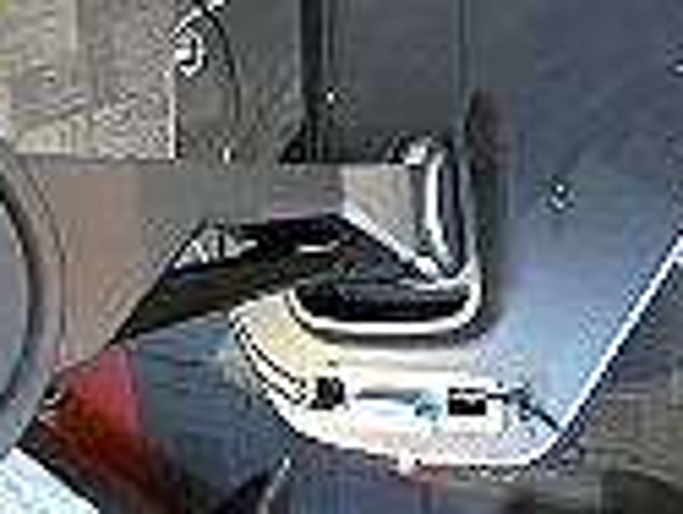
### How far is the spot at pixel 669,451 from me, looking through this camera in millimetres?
Roughly 629 millimeters

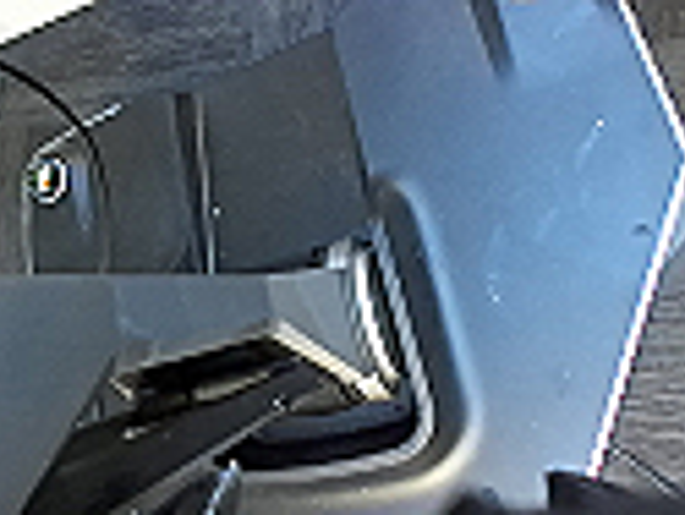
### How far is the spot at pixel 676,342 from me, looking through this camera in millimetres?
Roughly 574 millimeters

